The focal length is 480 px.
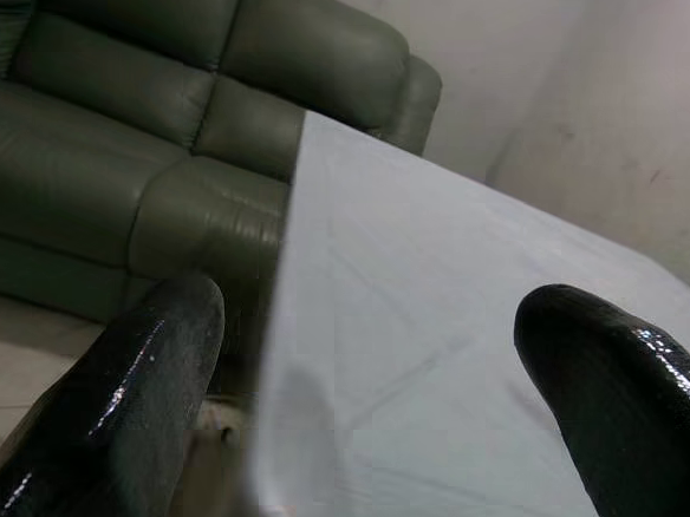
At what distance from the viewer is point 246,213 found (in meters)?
1.023

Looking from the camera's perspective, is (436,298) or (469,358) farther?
(436,298)

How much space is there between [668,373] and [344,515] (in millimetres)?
113

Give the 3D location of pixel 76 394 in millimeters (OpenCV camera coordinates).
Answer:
(-34, 17, 60)

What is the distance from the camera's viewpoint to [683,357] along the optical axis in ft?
0.232

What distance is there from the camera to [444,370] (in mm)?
250

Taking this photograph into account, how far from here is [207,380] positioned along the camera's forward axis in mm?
96

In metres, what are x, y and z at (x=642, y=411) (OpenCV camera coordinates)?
(0.041, 0.021, 0.067)

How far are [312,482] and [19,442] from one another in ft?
0.374

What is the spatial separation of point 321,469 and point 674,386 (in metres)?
0.121

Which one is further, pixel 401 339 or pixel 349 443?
pixel 401 339

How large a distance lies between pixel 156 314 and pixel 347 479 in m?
0.112

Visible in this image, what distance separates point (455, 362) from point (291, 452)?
129 millimetres

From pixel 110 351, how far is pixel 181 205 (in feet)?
3.036

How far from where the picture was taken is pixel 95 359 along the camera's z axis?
0.216ft

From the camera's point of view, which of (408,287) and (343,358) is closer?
(343,358)

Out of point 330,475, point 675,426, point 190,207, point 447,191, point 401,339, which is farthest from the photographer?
point 190,207

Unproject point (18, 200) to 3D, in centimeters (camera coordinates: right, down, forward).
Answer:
(-59.6, -10.7, 86.3)

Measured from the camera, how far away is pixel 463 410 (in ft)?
0.741

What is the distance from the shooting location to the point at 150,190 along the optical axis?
93.3cm

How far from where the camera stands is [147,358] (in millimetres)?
66

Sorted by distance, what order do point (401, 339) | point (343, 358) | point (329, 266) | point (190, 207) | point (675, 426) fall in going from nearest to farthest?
1. point (675, 426)
2. point (343, 358)
3. point (401, 339)
4. point (329, 266)
5. point (190, 207)

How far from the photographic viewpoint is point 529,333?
0.322 feet
